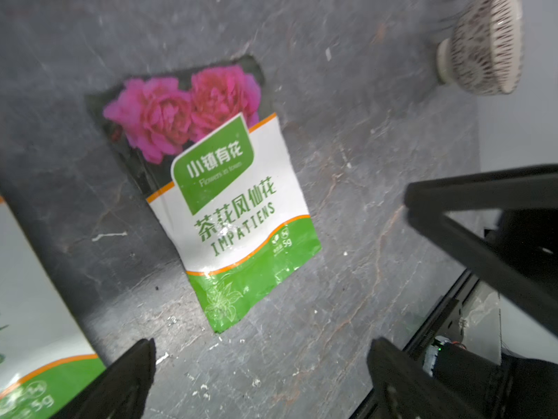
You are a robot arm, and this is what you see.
Relative to the leafy packet at [191, 127], is steering to the left a move toward or away from it? Answer: toward
Would moving the gripper left in the camera's view bring it closer to the leafy packet at [191, 127]? Answer: yes
Turning the image 90 degrees clockwise, in which half would the brown-and-cream patterned bowl at [480, 57] land, top or bottom? Answer: bottom
